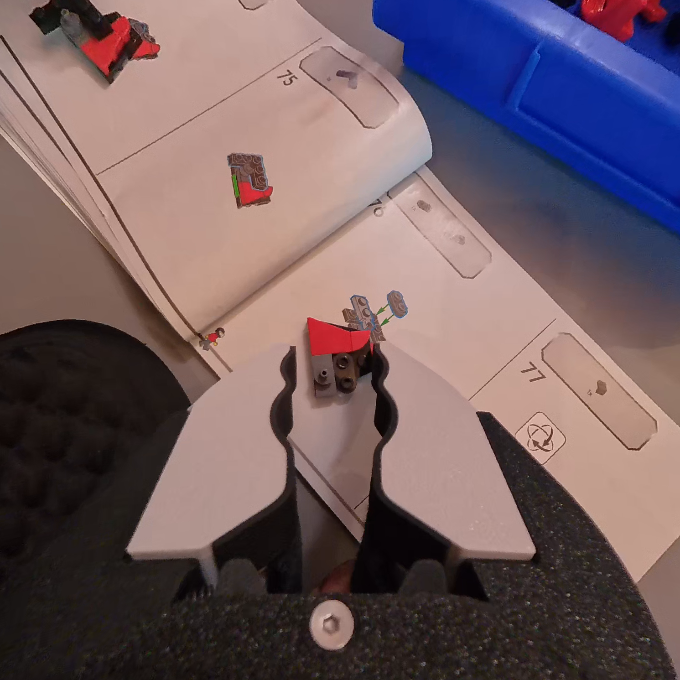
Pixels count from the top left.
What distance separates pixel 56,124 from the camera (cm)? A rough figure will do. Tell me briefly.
Looking through the camera, pixel 56,124 is about 17 cm away.
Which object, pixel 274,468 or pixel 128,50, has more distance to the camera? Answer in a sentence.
Of pixel 274,468 and pixel 128,50, the one farther from the camera is pixel 128,50.
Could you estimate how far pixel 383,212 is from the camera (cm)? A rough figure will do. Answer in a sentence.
As far as I can tell, pixel 383,212 is 17 cm from the camera.
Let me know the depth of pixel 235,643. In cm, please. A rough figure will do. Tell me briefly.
From the lens, pixel 235,643 is about 4 cm away.
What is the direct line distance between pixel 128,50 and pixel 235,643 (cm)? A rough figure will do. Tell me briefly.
The 3D distance between pixel 128,50 and pixel 235,643 comes to 23 cm.
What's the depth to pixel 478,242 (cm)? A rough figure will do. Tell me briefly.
In camera coordinates, pixel 478,242 has a depth of 17 cm.
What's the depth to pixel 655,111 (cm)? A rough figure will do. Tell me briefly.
Pixel 655,111 lies at roughly 12 cm from the camera.
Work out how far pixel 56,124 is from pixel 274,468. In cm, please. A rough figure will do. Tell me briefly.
distance from pixel 56,124 to pixel 274,468 is roughly 19 cm
